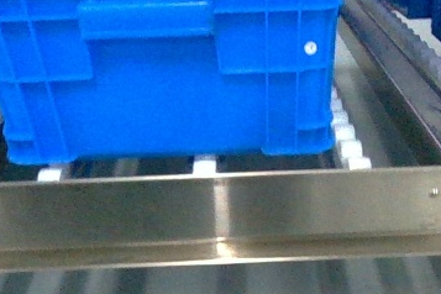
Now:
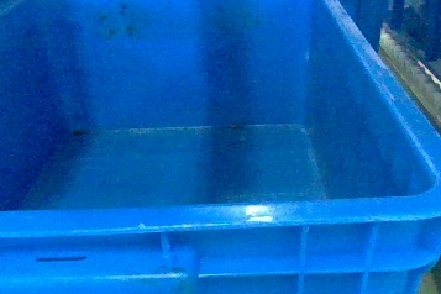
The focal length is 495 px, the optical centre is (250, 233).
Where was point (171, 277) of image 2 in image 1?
[201, 4]
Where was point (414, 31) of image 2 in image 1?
out of view
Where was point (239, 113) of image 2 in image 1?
hidden
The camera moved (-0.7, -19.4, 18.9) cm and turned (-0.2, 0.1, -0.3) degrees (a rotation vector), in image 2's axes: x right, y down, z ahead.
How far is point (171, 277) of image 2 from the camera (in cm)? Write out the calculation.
Match in image 1: (201, 4)
Lens distortion: small
Without the rotation = (201, 4) rotated by (0.2, -0.1, 0.3) degrees = (201, 2)
Parallax in y = 2 - 277 = -275 px
Pixels from centre = 2 - 233 = -231 px
Depth = (focal length * move down - pixels from centre * move ahead) / parallax = (495 * (-19.4) - (-231) * 18.9) / (-275) = (-9603 - (-4365.9)) / (-275) = -5237.1 / (-275) = 19.0 cm
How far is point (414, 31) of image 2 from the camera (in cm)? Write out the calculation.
Match in image 1: out of view, so can't triangulate
Depth ~ 82.2 cm
